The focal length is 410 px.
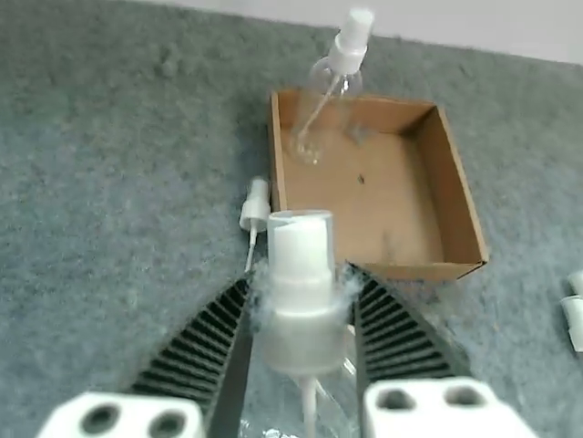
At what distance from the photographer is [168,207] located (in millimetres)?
312

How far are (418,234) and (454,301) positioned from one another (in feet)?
0.19

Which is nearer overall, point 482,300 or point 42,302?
point 42,302

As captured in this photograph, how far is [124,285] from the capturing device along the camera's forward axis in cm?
28.0

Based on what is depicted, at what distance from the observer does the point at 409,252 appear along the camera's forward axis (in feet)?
1.09

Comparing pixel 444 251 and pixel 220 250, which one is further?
pixel 444 251

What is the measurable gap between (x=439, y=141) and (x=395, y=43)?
0.16 metres

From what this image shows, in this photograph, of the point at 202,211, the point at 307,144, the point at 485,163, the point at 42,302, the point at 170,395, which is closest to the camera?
the point at 170,395

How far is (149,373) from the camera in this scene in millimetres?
90

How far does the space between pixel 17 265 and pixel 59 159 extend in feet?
0.28

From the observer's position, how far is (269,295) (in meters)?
0.12

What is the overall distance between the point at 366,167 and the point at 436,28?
0.21 meters

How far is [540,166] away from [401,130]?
0.493 ft

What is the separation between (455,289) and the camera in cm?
32.7

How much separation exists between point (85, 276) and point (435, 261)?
26.1cm

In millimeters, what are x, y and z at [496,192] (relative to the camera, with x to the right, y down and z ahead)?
(191, -23, 382)

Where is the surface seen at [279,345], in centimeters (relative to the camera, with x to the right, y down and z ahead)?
(-0.3, 3.6, 11.6)

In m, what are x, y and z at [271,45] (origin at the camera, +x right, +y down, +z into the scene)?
(-0.020, -0.173, 0.415)

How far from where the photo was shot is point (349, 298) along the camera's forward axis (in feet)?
0.38

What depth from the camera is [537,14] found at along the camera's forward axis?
1.444 feet

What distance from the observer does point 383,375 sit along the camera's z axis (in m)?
0.09

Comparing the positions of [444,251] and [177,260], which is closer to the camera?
[177,260]

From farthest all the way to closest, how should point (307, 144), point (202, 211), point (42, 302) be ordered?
point (307, 144), point (202, 211), point (42, 302)
